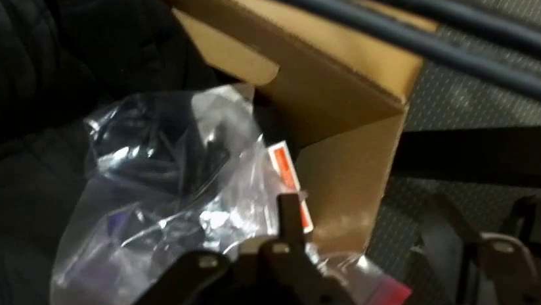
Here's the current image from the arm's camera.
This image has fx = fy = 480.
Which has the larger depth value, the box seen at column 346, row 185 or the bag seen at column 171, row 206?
the box

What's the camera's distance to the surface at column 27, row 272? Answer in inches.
12.9 inches

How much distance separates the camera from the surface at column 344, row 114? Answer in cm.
45.7 centimeters

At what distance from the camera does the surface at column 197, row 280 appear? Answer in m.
0.110 meters

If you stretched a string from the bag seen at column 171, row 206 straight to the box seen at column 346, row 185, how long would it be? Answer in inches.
6.9 inches

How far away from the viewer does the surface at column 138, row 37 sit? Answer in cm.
35.1 centimeters

